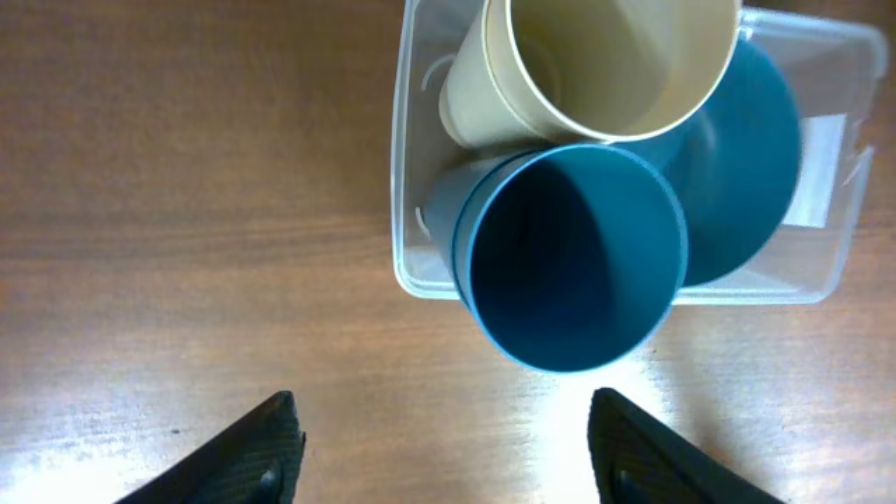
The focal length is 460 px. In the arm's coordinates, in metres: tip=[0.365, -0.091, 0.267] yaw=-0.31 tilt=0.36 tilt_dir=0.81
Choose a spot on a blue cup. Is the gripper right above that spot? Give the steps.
Blue cup: pixel (518, 233)
Going straight down, the gripper lands at: (398, 270)
Offset right in the image ~ 0.093 m
Offset up in the image ~ 0.016 m
Image right, in the arm's axes = (cos(yaw), sin(yaw)) = (cos(-0.31), sin(-0.31)) = (0.952, -0.305)
Image up, in the arm's axes = (-sin(yaw), cos(yaw)) = (0.305, 0.952)
Move = offset right * image right + offset up * image up = 0.093 * (0.952, -0.305) + 0.016 * (0.305, 0.952) = (0.093, -0.013) m
Target = tip + move = (0.365, -0.091) + (0.093, -0.013) = (0.458, -0.104) m
Length of the move = sqrt(0.093**2 + (-0.013)**2) = 0.094 m
Lined up (within 0.02 m)? 0.094 >= 0.02, so no
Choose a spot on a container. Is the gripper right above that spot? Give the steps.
Container: pixel (829, 53)
Going straight down, the gripper lands at: (398, 270)
Offset right in the image ~ 0.294 m
Offset up in the image ~ 0.142 m
Image right, in the arm's axes = (cos(yaw), sin(yaw)) = (cos(-0.31), sin(-0.31)) = (0.952, -0.305)
Image up, in the arm's axes = (-sin(yaw), cos(yaw)) = (0.305, 0.952)
Move = offset right * image right + offset up * image up = 0.294 * (0.952, -0.305) + 0.142 * (0.305, 0.952) = (0.323, 0.046) m
Target = tip + move = (0.365, -0.091) + (0.323, 0.046) = (0.688, -0.045) m
Length of the move = sqrt(0.323**2 + 0.046**2) = 0.326 m
Lined up (within 0.02 m)? 0.326 >= 0.02, so no
